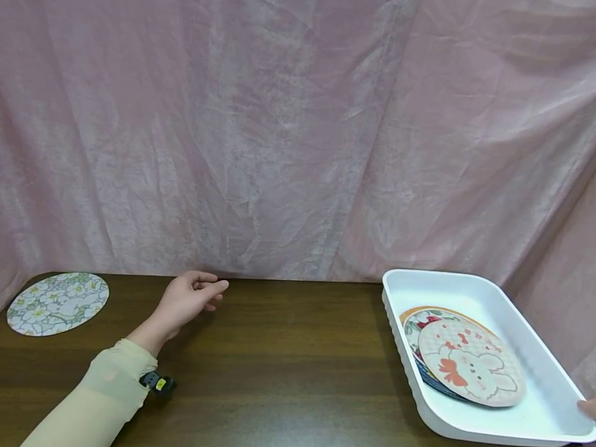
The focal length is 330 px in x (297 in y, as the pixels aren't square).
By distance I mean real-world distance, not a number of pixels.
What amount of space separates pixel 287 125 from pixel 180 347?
46.4cm

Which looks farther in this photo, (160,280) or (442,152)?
(160,280)

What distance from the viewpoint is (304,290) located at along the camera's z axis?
776 millimetres

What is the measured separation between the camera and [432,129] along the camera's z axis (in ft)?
1.75

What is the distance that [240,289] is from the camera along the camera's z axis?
29.42 inches

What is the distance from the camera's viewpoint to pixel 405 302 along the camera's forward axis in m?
0.73

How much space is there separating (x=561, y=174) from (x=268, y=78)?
55.2 cm

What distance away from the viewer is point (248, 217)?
612mm

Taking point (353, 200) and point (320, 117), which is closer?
point (320, 117)

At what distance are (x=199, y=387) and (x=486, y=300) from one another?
1.979 ft

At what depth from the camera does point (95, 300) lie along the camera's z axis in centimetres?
65.3

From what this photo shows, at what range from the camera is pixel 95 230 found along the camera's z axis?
2.087 ft

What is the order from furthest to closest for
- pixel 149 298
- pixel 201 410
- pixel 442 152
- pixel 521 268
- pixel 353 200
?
pixel 521 268 > pixel 149 298 > pixel 353 200 > pixel 442 152 > pixel 201 410

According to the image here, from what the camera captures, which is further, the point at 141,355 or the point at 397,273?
the point at 397,273

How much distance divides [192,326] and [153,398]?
6.01 inches

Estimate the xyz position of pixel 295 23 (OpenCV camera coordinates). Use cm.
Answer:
(-0.4, -27.1, 40.7)

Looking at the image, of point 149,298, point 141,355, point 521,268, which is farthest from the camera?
point 521,268

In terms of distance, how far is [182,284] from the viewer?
20.92 inches

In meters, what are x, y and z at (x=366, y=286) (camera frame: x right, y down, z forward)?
(0.160, 0.166, 0.803)

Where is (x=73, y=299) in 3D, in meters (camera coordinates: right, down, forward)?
(-0.466, 0.175, 0.644)

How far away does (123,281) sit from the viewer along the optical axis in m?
0.72

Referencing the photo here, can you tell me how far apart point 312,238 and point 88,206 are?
44.2 centimetres

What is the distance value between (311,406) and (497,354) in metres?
0.36
